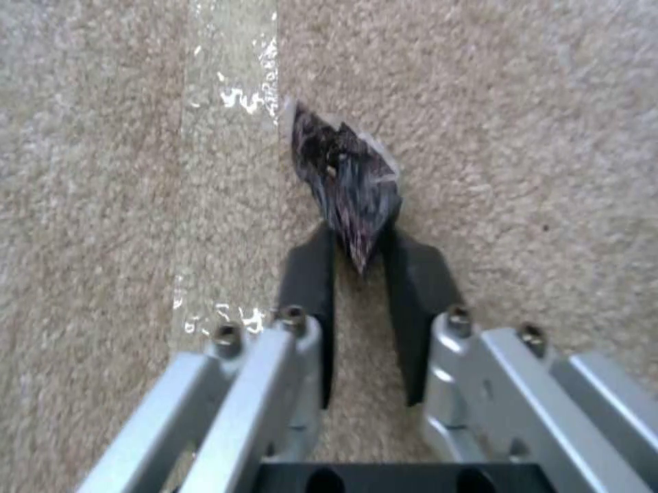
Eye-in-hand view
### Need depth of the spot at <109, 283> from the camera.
The camera is separated from the spot at <109, 283> by 12.8 centimetres.

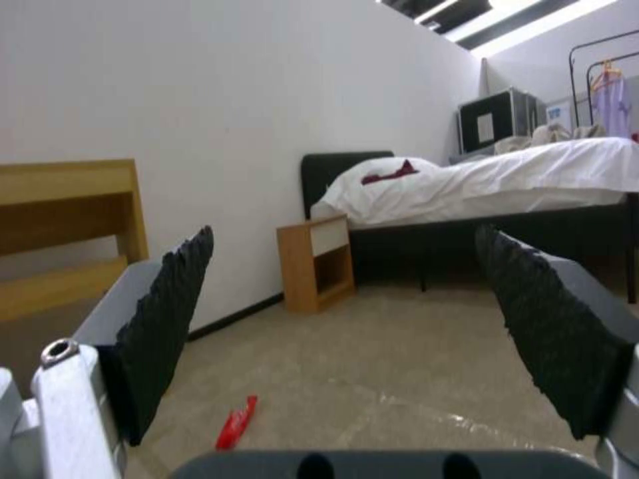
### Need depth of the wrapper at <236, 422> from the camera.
The camera is separated from the wrapper at <236, 422> by 105.1 centimetres.

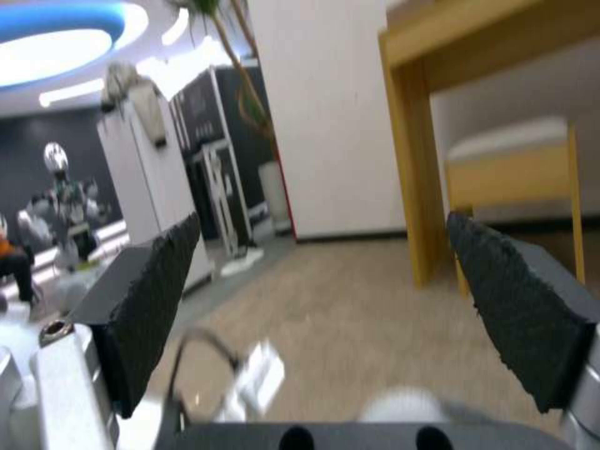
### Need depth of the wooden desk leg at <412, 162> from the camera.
The camera is separated from the wooden desk leg at <412, 162> by 126.9 centimetres.

